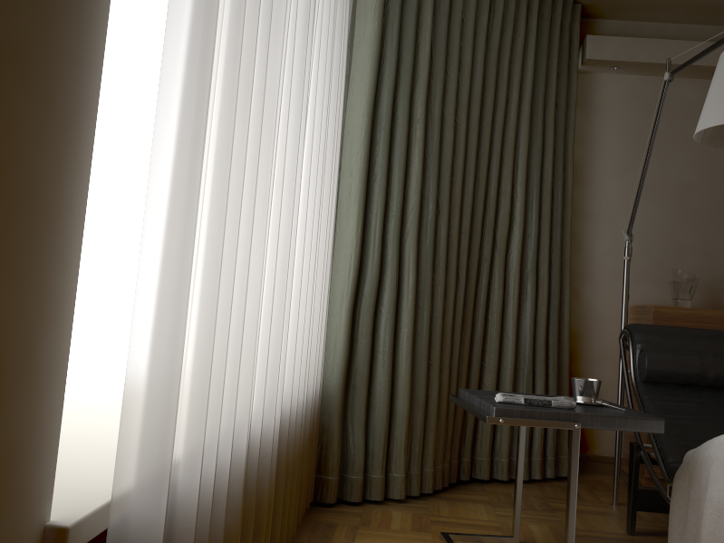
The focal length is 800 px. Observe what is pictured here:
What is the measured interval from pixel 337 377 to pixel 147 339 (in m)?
2.09

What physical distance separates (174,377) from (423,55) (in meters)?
2.55

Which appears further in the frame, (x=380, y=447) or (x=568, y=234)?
(x=568, y=234)

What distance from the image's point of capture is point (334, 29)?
2.66m

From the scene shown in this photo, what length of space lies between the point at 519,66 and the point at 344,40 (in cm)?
119

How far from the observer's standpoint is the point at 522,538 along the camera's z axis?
2914 mm

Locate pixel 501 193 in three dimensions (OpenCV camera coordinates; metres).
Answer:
(0.67, -0.38, 3.84)

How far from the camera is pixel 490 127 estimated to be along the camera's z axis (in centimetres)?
372

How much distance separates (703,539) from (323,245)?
1444mm

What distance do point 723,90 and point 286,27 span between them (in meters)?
1.43

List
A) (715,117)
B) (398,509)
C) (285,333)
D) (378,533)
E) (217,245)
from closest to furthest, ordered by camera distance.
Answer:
(217,245), (285,333), (715,117), (378,533), (398,509)

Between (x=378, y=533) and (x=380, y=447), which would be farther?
(x=380, y=447)

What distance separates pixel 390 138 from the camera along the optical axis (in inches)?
128

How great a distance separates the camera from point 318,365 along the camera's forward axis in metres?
2.95

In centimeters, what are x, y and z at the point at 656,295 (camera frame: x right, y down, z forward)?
(158, 12, 430)

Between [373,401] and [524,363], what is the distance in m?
0.98

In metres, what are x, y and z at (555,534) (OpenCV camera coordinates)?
(0.72, 0.97, 3.01)

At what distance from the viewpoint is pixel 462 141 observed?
357 centimetres

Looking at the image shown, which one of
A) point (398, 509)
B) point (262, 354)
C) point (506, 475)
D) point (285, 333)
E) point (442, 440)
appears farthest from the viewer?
point (506, 475)

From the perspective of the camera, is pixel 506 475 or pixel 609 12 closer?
pixel 506 475

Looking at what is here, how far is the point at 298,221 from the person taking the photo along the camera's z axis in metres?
2.32

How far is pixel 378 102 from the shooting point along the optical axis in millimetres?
3249

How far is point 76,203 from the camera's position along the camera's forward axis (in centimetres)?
101
